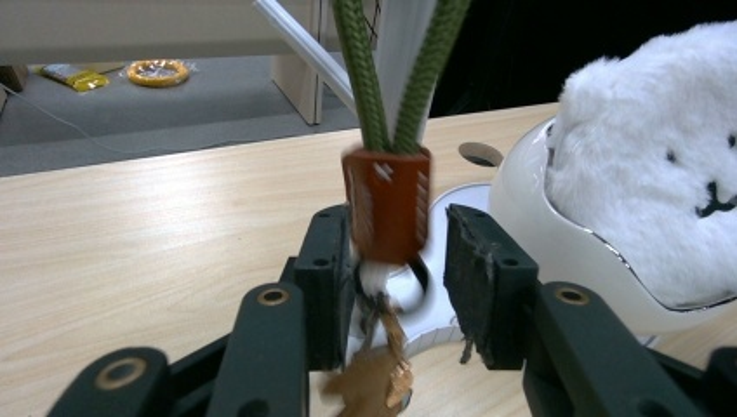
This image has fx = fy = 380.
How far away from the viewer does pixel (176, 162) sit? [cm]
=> about 32.2 cm
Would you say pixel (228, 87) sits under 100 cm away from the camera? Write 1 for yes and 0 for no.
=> 0
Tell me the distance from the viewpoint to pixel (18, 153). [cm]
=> about 135.4 cm
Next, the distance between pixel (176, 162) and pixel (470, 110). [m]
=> about 1.249 m
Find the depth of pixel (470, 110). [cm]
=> about 139.9 cm
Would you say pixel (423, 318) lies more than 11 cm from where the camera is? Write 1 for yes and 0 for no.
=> 1
